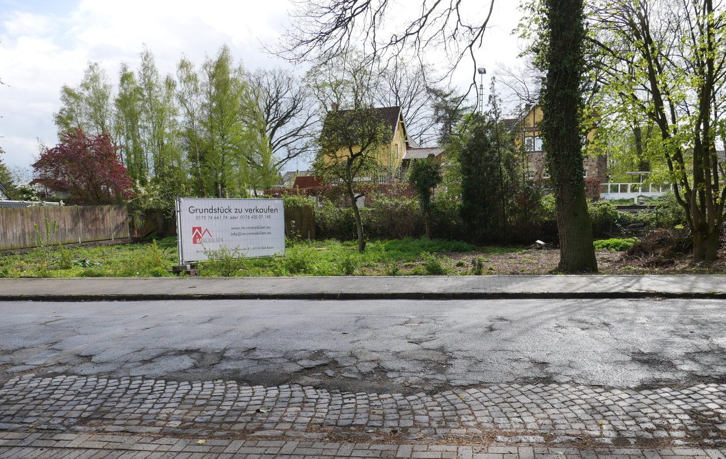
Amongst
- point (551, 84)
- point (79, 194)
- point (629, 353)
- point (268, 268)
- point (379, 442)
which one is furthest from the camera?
point (79, 194)

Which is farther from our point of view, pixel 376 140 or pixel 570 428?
pixel 376 140

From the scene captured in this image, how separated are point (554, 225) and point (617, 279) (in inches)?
425

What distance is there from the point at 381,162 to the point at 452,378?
52.2ft

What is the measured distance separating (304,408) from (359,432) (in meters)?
0.63

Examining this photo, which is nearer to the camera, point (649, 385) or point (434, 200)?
point (649, 385)

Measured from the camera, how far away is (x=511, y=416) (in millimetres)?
3594

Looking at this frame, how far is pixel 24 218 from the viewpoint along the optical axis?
68.4 ft

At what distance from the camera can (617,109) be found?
12453 mm

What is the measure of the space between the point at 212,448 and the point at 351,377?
5.13ft

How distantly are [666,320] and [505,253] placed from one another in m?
11.7

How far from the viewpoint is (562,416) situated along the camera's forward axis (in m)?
3.57

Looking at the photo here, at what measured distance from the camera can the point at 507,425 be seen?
11.3ft

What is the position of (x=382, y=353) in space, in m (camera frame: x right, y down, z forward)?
(0.21, 1.34, 5.21)

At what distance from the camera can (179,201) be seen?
43.4 feet

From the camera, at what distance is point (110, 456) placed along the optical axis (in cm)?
322

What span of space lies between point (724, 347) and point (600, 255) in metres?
11.8

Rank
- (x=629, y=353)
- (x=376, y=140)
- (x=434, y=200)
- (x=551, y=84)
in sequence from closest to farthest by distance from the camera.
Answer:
1. (x=629, y=353)
2. (x=551, y=84)
3. (x=376, y=140)
4. (x=434, y=200)

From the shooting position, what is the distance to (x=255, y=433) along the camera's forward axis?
3488mm

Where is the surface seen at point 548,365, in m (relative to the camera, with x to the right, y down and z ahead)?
(1.79, 1.32, 4.68)

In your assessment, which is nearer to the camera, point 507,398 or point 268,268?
point 507,398

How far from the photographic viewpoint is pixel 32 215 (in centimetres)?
2139

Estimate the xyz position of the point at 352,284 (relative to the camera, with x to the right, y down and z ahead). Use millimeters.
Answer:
(-225, 1174, 10352)
